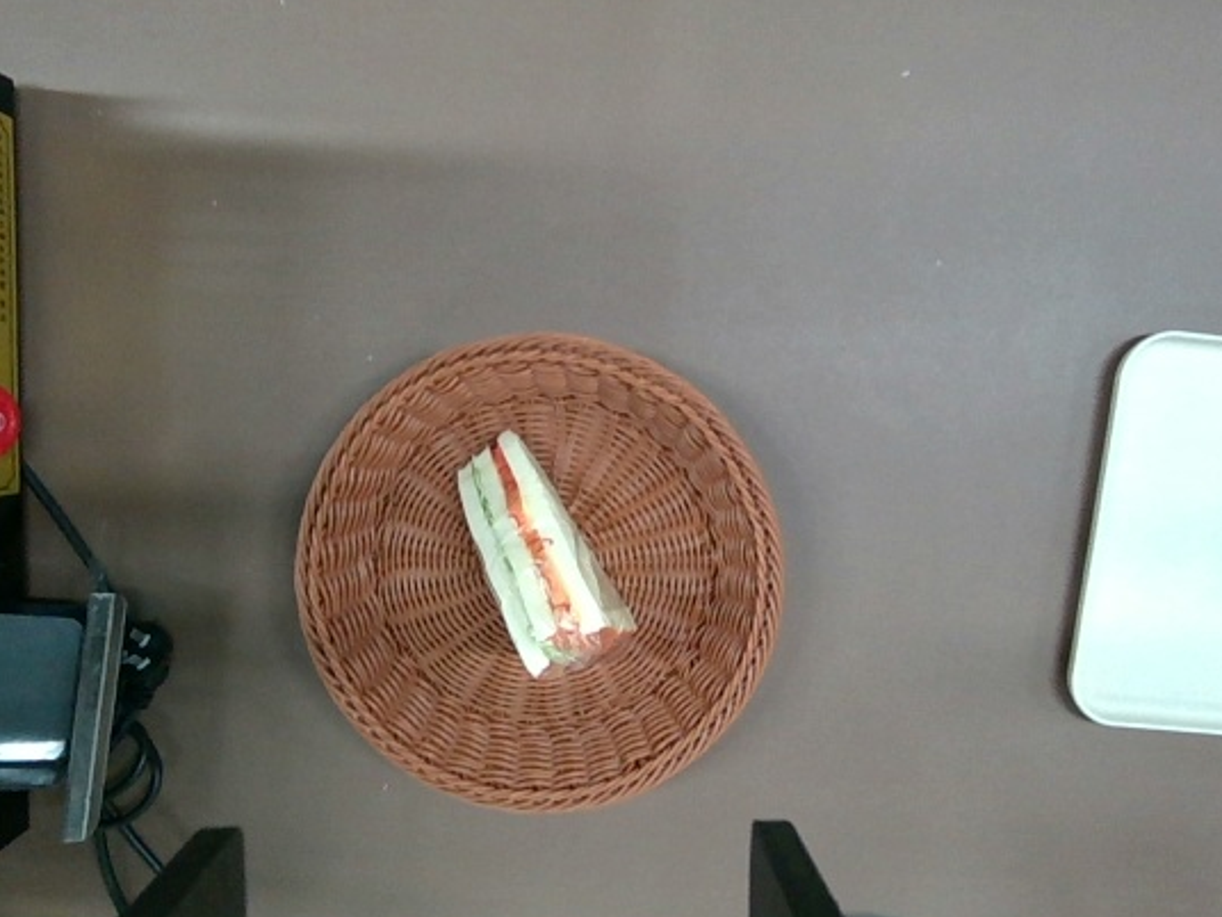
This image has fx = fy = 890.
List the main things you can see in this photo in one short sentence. A wrapped sandwich in a woven basket, a pale tray, a black cable with a plug, and some metal and black equipment are on a grey-brown surface.
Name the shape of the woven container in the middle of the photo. Round
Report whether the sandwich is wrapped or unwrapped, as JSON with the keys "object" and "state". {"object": "sandwich", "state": "wrapped"}
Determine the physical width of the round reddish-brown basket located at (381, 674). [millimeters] 292 millimeters wide.
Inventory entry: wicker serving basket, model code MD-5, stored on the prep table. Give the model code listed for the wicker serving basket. MD-5
